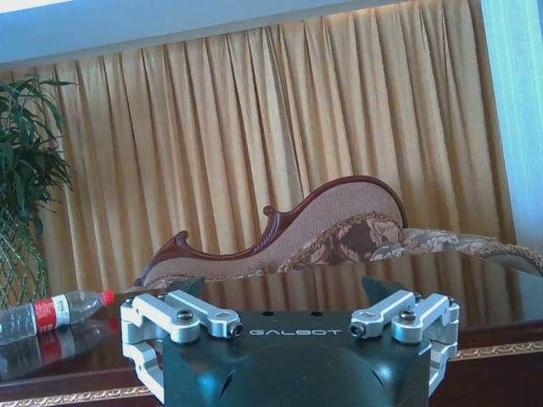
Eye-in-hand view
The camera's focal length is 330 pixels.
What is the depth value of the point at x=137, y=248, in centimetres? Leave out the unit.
265.2

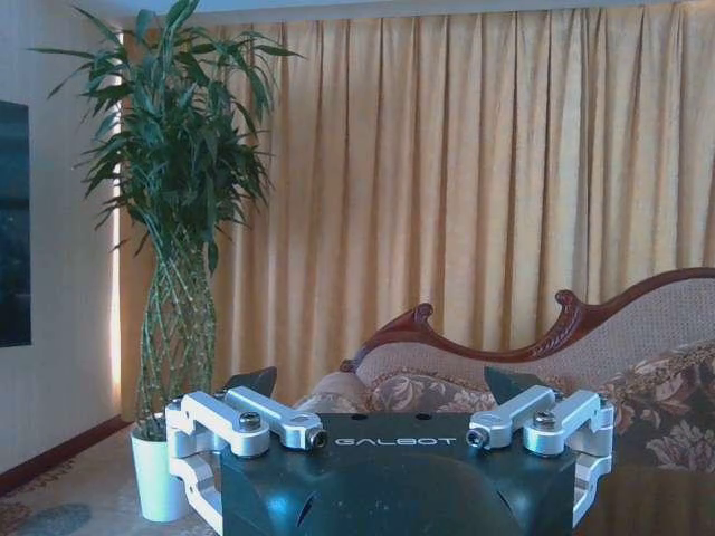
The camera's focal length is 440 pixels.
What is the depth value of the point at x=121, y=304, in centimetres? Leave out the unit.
255.8

